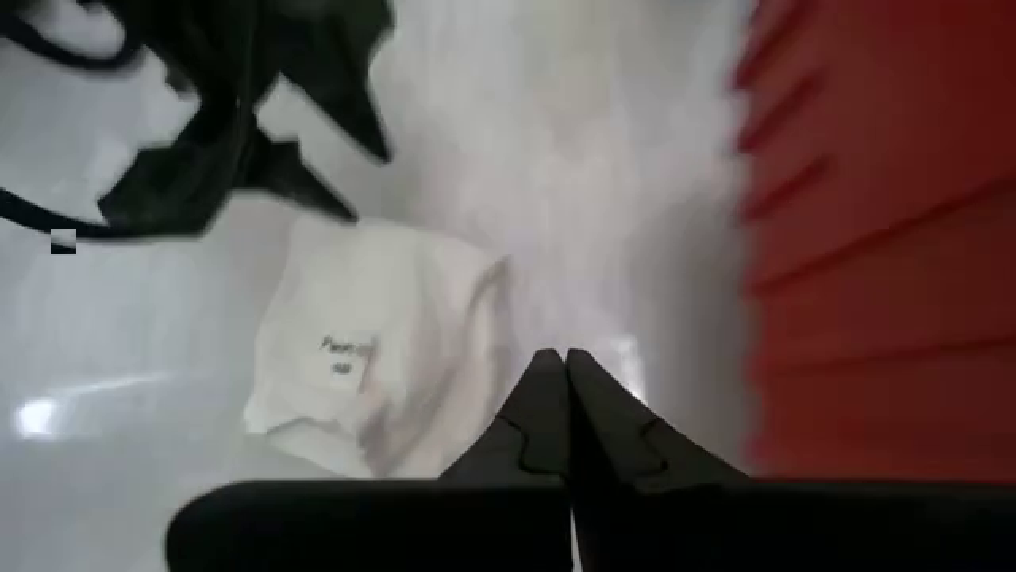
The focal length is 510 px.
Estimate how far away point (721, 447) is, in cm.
29.5
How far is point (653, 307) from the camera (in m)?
0.319
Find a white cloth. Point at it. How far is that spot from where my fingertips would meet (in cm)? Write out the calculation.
Where the fingertips would meet: at (559, 376), depth ~ 10.9 cm
White cloth: at (378, 396), depth ~ 31.3 cm
Forward = object depth - fingertip depth = 31.3 - 10.9 = 20.4 cm
Right of the fingertips ~ -9.1 cm
Down from the fingertips ~ 4.7 cm
Total distance = sqrt(forward**2 + right**2 + down**2) = sqrt(20.4**2 + (-9.1)**2 + 4.7**2) = 22.8 cm
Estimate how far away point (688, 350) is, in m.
0.311
